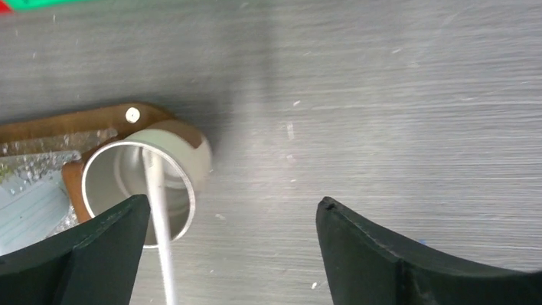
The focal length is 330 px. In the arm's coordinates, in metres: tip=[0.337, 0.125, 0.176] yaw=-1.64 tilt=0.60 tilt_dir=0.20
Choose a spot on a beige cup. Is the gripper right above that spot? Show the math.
Beige cup: at (112, 181)
Where the gripper would land: (263, 130)
Error right in the picture ≈ -0.104 m
Error up in the picture ≈ -0.025 m
Picture right, in the arm's axes = (cos(yaw), sin(yaw)) = (cos(-1.64), sin(-1.64)) = (-0.069, -0.998)
Picture up, in the arm's axes = (-sin(yaw), cos(yaw)) = (0.998, -0.069)
Move = error right * picture right + error up * picture up = -0.104 * (-0.069, -0.998) + (-0.025) * (0.998, -0.069) = (-0.018, 0.106) m
Target = tip + move = (0.337, 0.125) + (-0.018, 0.106) = (0.319, 0.231) m
Length of the move = sqrt((-0.018)^2 + 0.106^2) = 0.108 m
Lined up (within 0.02 m)? 0.108 >= 0.02, so no
